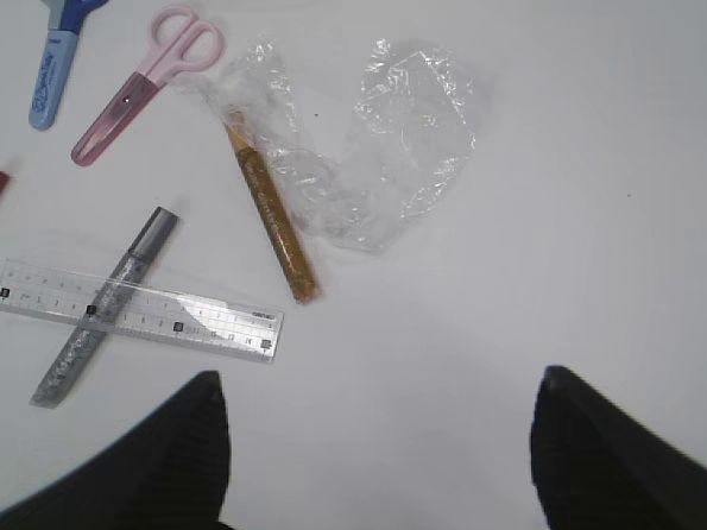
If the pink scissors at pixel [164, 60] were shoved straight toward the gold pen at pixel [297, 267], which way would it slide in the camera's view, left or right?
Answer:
Right
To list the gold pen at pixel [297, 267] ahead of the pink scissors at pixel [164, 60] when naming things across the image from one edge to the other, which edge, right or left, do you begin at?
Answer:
Right
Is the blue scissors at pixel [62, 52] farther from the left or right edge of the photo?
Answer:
Right
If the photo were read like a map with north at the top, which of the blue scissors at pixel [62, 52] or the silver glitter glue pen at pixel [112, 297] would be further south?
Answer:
The silver glitter glue pen
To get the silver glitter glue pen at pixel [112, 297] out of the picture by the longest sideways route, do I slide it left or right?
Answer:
Right
